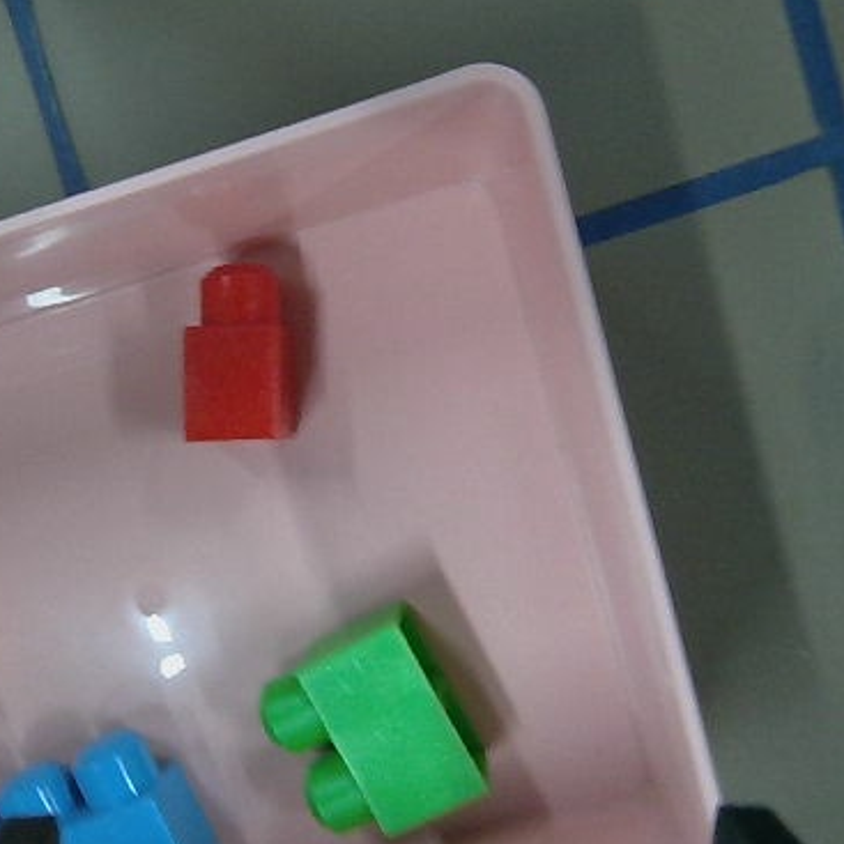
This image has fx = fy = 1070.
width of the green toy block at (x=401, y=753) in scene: 5.3 cm
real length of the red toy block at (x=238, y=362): 5.6 cm
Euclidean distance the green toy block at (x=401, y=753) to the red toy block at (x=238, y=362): 13.6 cm
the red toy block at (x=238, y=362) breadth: 3.4 cm
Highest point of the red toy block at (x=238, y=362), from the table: 3.1 cm
